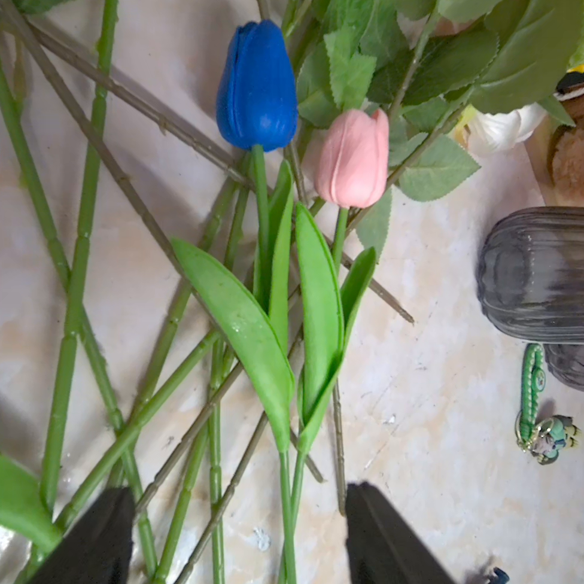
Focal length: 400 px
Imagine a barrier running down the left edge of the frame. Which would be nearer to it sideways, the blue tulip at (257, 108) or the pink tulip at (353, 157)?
the blue tulip
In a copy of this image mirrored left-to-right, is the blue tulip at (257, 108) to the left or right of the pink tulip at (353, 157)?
right
